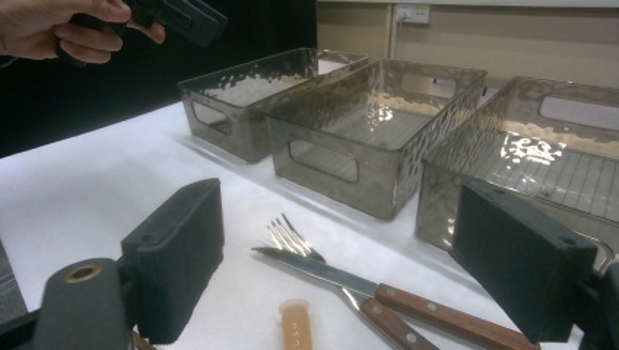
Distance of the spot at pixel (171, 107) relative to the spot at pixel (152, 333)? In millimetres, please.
I get 576 millimetres.
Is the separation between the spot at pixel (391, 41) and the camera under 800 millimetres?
no
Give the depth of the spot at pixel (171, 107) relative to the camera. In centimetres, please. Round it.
That's 58 centimetres.
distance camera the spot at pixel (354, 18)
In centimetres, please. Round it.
Around 148 centimetres.
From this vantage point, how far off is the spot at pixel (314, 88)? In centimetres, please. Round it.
Around 43 centimetres.
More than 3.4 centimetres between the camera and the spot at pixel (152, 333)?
yes
